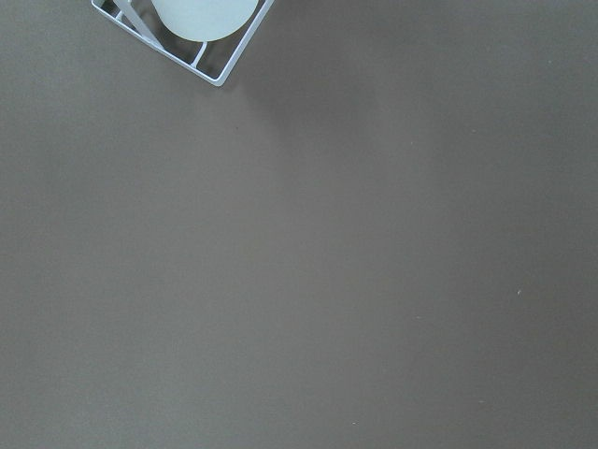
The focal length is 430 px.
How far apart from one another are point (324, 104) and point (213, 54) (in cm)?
10.6

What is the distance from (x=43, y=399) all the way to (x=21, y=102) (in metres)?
0.264

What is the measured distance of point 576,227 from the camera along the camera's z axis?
0.379 meters

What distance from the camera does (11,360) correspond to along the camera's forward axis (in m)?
0.382

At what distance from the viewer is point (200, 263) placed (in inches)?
15.03

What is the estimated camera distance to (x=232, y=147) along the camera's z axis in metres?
0.382

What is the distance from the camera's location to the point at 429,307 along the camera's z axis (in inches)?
14.95

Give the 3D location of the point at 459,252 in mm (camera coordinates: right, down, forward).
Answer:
(140, 22, 380)

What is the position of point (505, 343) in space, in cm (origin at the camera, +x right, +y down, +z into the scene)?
(18.0, 10.2, 37.9)

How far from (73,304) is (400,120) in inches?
12.98

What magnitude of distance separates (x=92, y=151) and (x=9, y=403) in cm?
23.5

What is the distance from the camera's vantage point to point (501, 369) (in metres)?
0.379

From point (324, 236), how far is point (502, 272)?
0.158 m

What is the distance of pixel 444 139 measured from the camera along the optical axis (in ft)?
1.249

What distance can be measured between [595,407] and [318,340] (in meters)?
0.250

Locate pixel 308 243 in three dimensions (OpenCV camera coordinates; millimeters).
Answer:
(8, 15, 381)

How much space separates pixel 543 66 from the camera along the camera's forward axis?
38.0 centimetres

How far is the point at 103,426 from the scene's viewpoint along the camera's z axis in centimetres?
38.1
